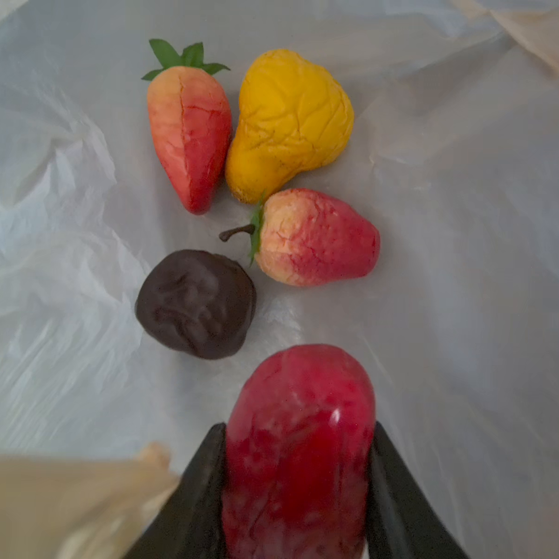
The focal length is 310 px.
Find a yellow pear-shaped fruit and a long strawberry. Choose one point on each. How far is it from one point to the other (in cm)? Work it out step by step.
Yellow pear-shaped fruit: at (288, 124), depth ≈ 15.7 cm
Long strawberry: at (188, 131), depth ≈ 16.5 cm
Gap in the image plane ≈ 5.3 cm
Depth gap = 16.5 − 15.7 = 0.8 cm
Total distance = √(gap in the image plane² + depth gap²) = √(5.3² + 0.8²) = 5.4 cm
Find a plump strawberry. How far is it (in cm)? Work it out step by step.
Pixel: (317, 236)
Edge pixels: (258, 226), (378, 257)
Size in the image = √((378 − 258)² + (257 − 226)²) = 124 px
Physical size ≈ 7.1 cm
Distance = focal length × physical size ÷ size in the image = 310 × 7.1 ÷ 124 = 17.8 cm
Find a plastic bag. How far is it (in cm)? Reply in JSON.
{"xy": [2, 242], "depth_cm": 21.0}
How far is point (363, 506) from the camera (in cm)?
6.9
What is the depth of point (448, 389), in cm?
18.6
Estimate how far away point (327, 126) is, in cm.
16.4
